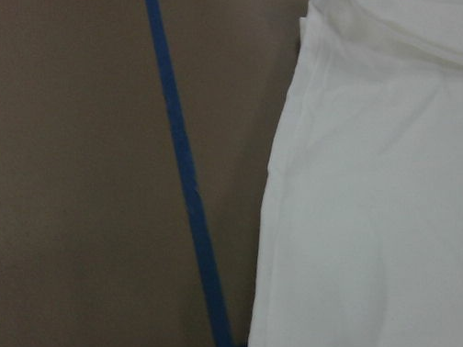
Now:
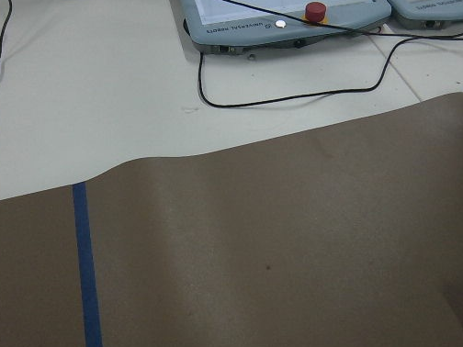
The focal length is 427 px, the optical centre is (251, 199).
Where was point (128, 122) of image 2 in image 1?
out of view
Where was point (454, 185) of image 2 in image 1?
out of view
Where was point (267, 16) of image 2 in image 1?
out of view
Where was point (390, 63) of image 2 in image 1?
out of view
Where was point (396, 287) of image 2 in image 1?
out of view
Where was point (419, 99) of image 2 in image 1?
out of view
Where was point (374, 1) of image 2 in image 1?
out of view
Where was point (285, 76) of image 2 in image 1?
out of view
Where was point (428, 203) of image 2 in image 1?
out of view
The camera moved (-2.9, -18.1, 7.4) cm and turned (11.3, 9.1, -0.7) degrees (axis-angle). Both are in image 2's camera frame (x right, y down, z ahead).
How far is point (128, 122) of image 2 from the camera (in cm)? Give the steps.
Same point in image 1: out of view, so can't triangulate
Depth by eye ~ 53.2 cm
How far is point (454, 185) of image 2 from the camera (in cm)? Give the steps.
Same point in image 1: out of view, so can't triangulate
Depth by eye ~ 33.9 cm
